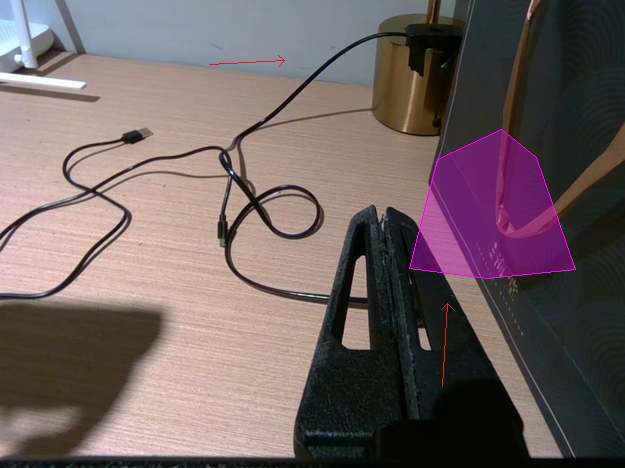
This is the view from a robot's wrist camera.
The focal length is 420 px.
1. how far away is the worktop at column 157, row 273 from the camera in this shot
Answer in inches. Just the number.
14.2
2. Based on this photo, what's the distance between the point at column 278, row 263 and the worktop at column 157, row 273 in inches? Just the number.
3.9
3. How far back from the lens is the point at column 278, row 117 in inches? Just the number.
21.1
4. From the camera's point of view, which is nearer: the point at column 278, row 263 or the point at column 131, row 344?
point at column 131, row 344
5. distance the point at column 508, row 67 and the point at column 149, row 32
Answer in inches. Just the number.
20.8
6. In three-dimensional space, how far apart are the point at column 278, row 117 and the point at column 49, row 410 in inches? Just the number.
15.2
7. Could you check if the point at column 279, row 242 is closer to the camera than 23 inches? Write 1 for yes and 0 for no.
1
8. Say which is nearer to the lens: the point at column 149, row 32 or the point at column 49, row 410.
point at column 49, row 410
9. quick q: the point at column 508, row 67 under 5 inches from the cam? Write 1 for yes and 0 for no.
0
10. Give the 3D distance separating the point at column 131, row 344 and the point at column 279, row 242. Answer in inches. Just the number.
5.6
